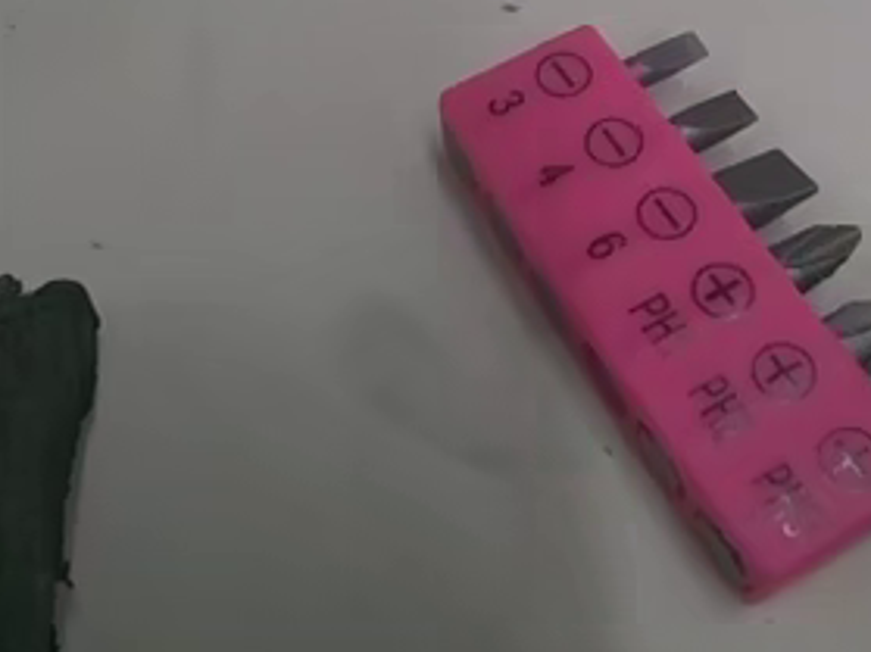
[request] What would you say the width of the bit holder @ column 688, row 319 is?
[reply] 1.7 cm.
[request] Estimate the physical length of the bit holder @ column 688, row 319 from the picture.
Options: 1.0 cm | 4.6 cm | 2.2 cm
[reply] 4.6 cm
